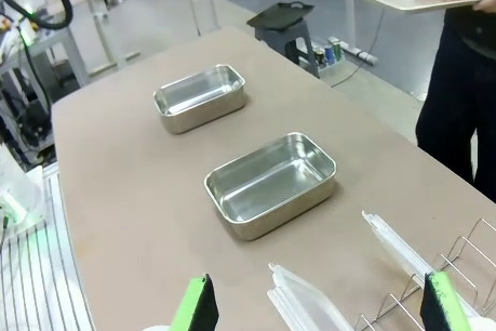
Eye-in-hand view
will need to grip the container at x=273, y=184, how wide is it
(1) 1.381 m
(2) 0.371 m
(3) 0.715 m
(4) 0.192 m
(4)
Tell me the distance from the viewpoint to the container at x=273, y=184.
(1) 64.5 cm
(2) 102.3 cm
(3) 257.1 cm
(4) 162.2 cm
(1)
